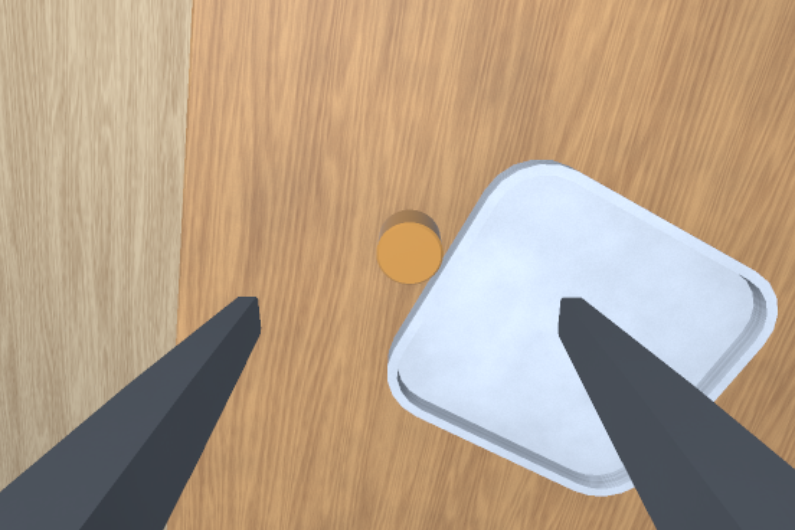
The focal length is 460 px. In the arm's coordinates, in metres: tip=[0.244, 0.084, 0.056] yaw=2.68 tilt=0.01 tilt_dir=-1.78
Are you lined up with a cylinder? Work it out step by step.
Cylinder: pixel (409, 248)
Going straight down, the gripper lands at: (408, 254)
Gap right in the image ≈ 0.001 m
Gap up in the image ≈ 0.003 m
Image right, in the arm's axes = (cos(yaw), sin(yaw)) = (cos(2.68), sin(2.68)) = (-0.895, 0.445)
Image up, in the arm's axes = (-sin(yaw), cos(yaw)) = (-0.445, -0.895)
Move = gap right * image right + gap up * image up = 0.001 * (-0.895, 0.445) + 0.003 * (-0.445, -0.895) = (-0.002, -0.002) m
New position = tip + move = (0.244, 0.084) + (-0.002, -0.002) = (0.242, 0.082) m
Distance to move = sqrt((-0.002)^2 + (-0.002)^2) = 0.003 m
Lined up (within 0.02 m)? 0.003 < 0.02, so yes
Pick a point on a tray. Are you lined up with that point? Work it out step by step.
Tray: pixel (507, 307)
Going straight down, the gripper lands at: (408, 254)
Gap right in the image ≈ 0.051 m
Gap up in the image ≈ -0.037 m
Image right, in the arm's axes = (cos(yaw), sin(yaw)) = (cos(2.68), sin(2.68)) = (-0.895, 0.445)
Image up, in the arm's axes = (-sin(yaw), cos(yaw)) = (-0.445, -0.895)
Move = gap right * image right + gap up * image up = 0.051 * (-0.895, 0.445) + (-0.037) * (-0.445, -0.895) = (-0.029, 0.056) m
New position = tip + move = (0.244, 0.084) + (-0.029, 0.056) = (0.215, 0.140) m
Distance to move = sqrt((-0.029)^2 + 0.056^2) = 0.063 m
Lined up (within 0.02 m)? 0.063 >= 0.02, so no
